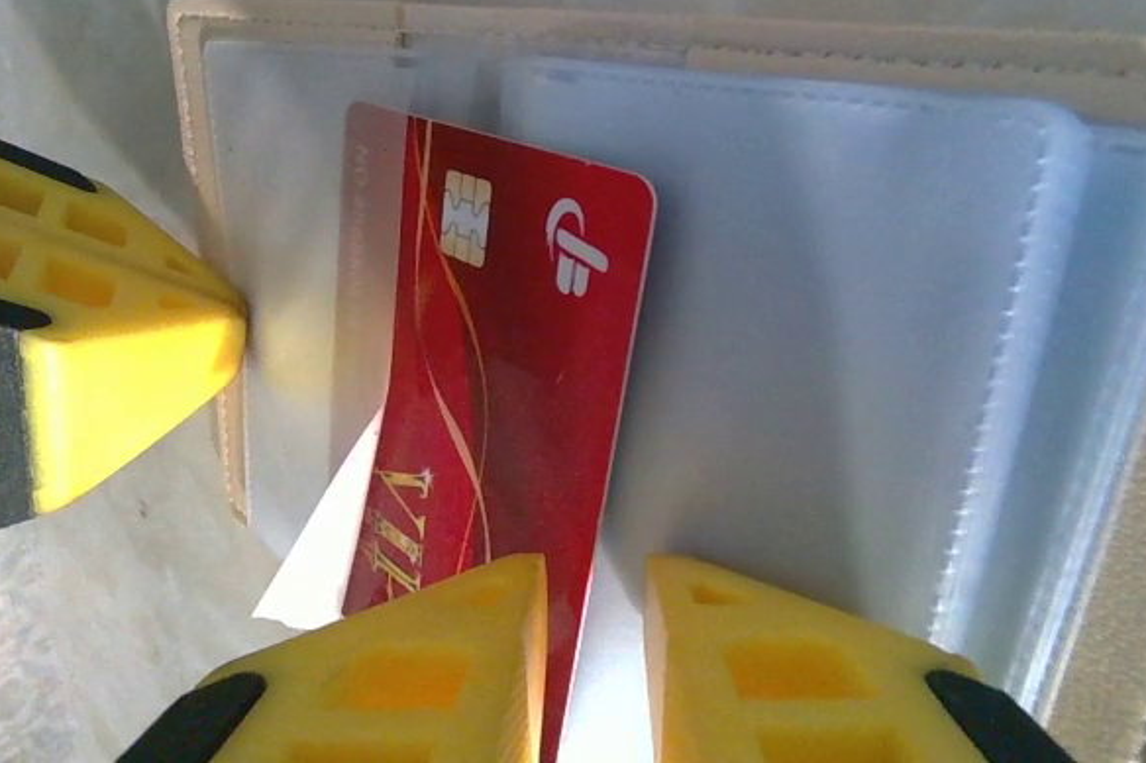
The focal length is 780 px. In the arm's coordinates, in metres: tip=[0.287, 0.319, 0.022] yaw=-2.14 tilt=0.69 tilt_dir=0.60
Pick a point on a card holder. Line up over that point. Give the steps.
Card holder: at (846, 352)
Going straight down, the gripper lands at: (596, 592)
Gap right in the image ≈ 0.027 m
Gap up in the image ≈ 0.033 m
Image right, in the arm's axes = (cos(yaw), sin(yaw)) = (cos(-2.14), sin(-2.14)) = (-0.539, -0.842)
Image up, in the arm's axes = (-sin(yaw), cos(yaw)) = (0.842, -0.539)
Move = gap right × image right + gap up × image up = 0.027 × (-0.539, -0.842) + 0.033 × (0.842, -0.539) = (0.013, -0.041) m
Target = tip + move = (0.287, 0.319) + (0.013, -0.041) = (0.300, 0.278) m
Length of the move = √(0.013² + (-0.041)²) = 0.043 m
Lined up already (within 0.02 m)? 0.043 ≥ 0.02, so no
